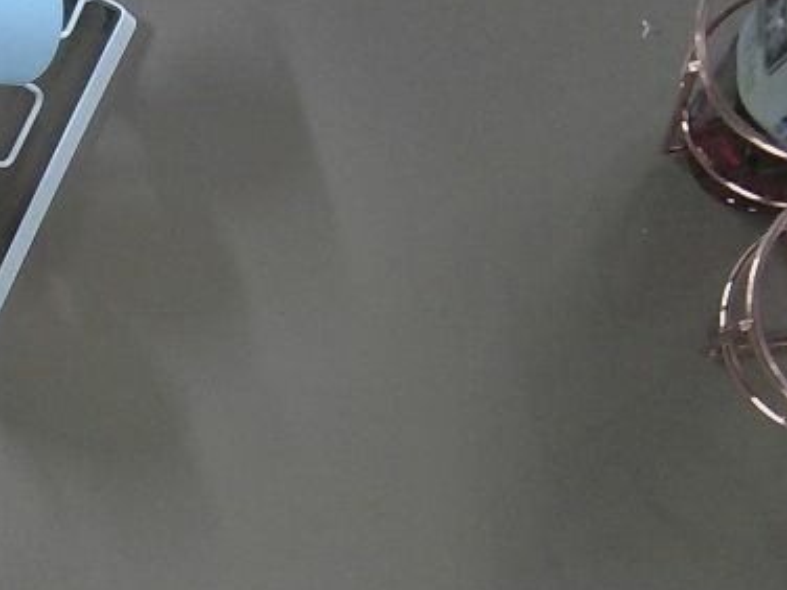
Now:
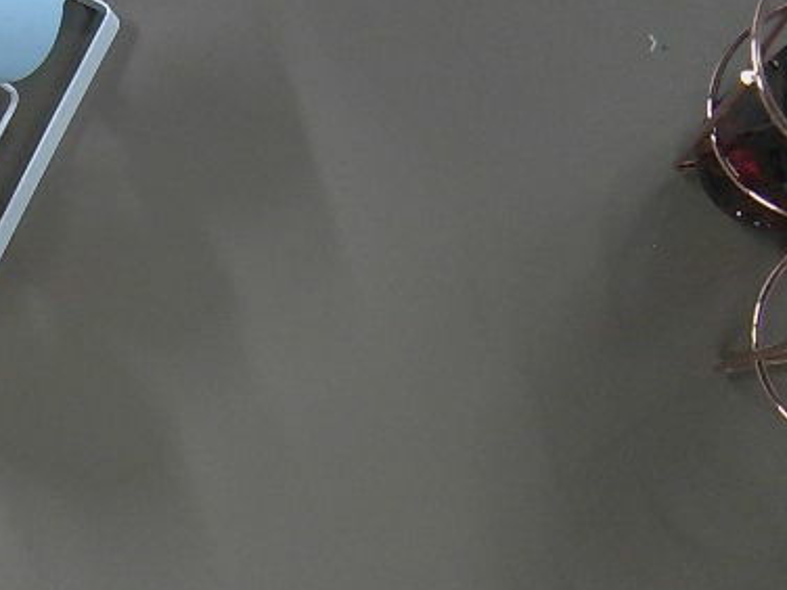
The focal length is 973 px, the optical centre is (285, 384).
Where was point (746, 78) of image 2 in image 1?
[692, 68]
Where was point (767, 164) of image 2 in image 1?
[741, 150]
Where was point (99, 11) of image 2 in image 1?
[115, 13]
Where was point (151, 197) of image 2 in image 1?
[164, 187]
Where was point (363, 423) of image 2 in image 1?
[356, 403]
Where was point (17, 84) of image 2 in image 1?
[38, 84]
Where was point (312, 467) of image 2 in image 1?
[309, 444]
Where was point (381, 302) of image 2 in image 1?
[376, 286]
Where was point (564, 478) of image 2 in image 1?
[548, 458]
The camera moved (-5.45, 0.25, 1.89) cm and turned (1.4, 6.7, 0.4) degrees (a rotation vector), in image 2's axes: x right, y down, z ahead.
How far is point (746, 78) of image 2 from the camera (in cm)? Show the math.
Match in image 1: (692, 68)
Lens distortion: small
With the camera's turn undone = (692, 68) rotated by (-1.4, -6.7, -0.4) degrees = (560, 104)
Shift in x = 560 − 746 = -186 px
Pixels from centre = 560 − 285 = 275 px
Depth = (focal length × move right − pixels from centre × move ahead) ÷ shift = (973 × (-5.45) − 275 × 1.89) ÷ (-186) = (-5302.85 − 519.75) ÷ (-186) = -5822.6 ÷ (-186) = 31.3 cm
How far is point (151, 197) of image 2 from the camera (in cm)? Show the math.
Match in image 1: (164, 187)
Lens distortion: small
With the camera's turn undone = (164, 187) rotated by (-1.4, -6.7, -0.4) degrees = (46, 209)
Shift in x = 46 − 151 = -105 px
Pixels from centre = 46 − 285 = -239 px
Depth = (focal length × move right − pixels from centre × move ahead) ÷ shift = (973 × (-5.45) − (-239) × 1.89) ÷ (-105) = (-5302.85 − (-451.71)) ÷ (-105) = -4851.14 ÷ (-105) = 46.2 cm
